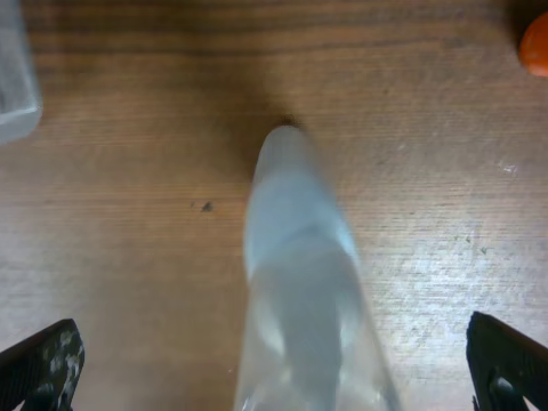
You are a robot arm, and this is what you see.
depth of the surface at x=509, y=313 relative to the surface at x=228, y=148, how much more
I need it in centimeters. Number only. 3.2
depth of the surface at x=70, y=243 relative to the surface at x=299, y=135, how much more
I need it in centimeters. Number only. 2.8
depth of the surface at x=162, y=239 relative to the surface at x=416, y=54, how much more
I need it in centimeters. Number only. 3.4
Say whether the surface at x=327, y=30 is located less than 40 centimetres from the camera that shot this. Yes
Report the point-to-point distance between the surface at x=299, y=135 and the surface at x=416, y=54. I need it in centimeters. Number only. 6.4
what's the real distance the surface at x=162, y=239 to the surface at x=327, y=30
I need it in centimeters. Number only. 13.6
